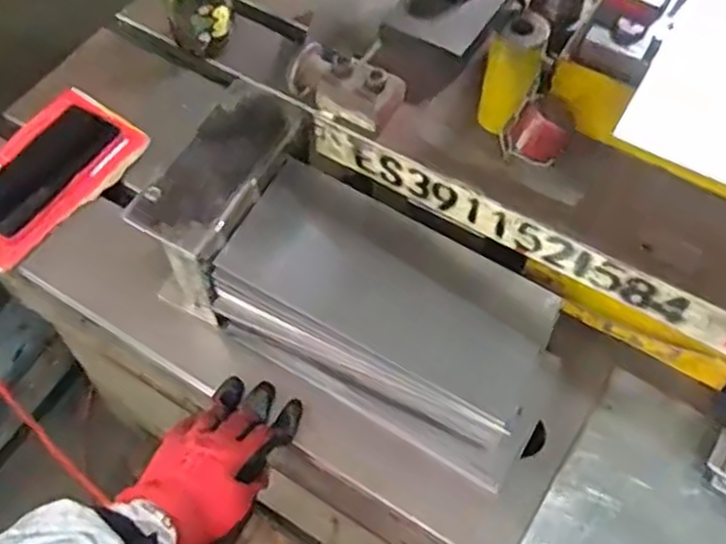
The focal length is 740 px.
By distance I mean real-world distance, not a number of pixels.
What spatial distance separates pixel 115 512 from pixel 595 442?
376 millimetres

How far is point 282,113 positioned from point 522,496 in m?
0.372

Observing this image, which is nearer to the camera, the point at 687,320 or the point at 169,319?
the point at 687,320

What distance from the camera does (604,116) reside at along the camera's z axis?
1.849 feet

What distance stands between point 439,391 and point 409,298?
0.080 m

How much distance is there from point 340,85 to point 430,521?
358 mm

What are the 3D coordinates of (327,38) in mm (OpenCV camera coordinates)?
(-41, -265, 844)

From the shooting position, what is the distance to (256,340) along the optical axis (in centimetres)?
64.3

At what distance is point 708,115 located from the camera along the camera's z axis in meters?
0.516

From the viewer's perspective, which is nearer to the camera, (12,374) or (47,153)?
(47,153)

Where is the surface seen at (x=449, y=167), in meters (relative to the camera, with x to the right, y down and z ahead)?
(0.070, -0.084, 0.598)

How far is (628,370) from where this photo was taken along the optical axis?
65.3 cm

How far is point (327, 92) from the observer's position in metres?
0.606

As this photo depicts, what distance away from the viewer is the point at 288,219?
60.9cm

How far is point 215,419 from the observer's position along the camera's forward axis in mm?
600

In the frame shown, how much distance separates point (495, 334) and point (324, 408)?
0.159 meters

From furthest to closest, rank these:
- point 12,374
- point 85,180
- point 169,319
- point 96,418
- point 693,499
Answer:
point 96,418, point 12,374, point 169,319, point 85,180, point 693,499

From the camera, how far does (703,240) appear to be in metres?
0.557

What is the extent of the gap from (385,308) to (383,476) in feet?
0.462

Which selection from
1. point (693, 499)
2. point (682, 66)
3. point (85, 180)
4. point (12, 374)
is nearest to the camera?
point (682, 66)

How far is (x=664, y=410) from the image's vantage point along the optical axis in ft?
2.052

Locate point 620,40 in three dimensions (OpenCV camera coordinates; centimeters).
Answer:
(18.9, -17.0, 54.6)

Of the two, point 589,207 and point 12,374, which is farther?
point 12,374
